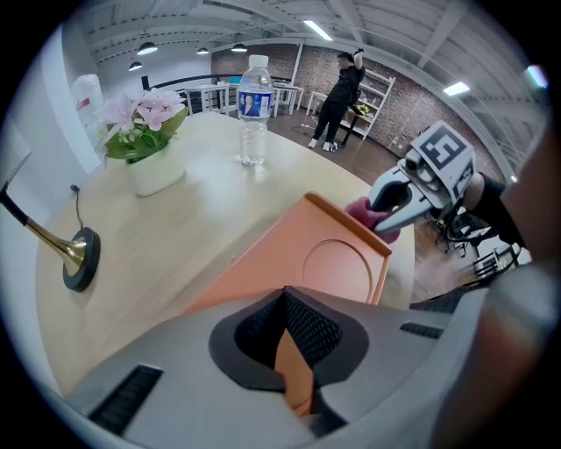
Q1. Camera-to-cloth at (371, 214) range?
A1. 17.9 cm.

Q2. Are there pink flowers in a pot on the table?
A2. Yes, there are.

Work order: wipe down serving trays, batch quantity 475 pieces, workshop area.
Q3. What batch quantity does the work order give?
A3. The batch quantity is 475 pieces.

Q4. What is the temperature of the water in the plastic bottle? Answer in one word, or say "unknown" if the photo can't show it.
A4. Unknown

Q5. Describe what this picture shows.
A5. A fisheye view shows a light wooden table with an orange tray, a bottle, a potted flower and a black and gold object, with one gripper in front, another holding a reddish cloth, and a person in dark clothes standing in the room behind.

